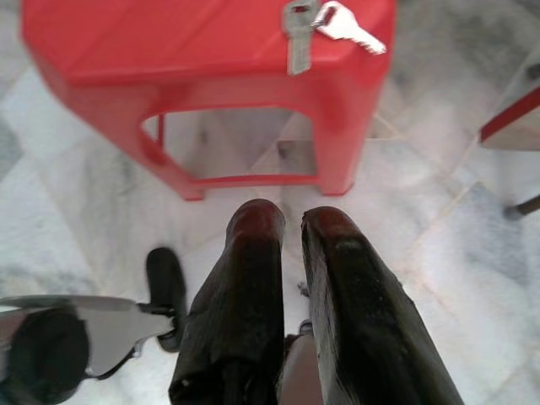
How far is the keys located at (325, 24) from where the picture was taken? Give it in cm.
The keys located at (325, 24) sits about 20.5 centimetres away.
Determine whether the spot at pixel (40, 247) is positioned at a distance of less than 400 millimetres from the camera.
no
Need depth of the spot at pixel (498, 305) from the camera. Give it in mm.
The camera is 573 millimetres from the spot at pixel (498, 305).
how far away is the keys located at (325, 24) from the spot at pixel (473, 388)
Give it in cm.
It's about 64.0 centimetres.
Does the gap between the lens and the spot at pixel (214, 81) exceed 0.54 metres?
no
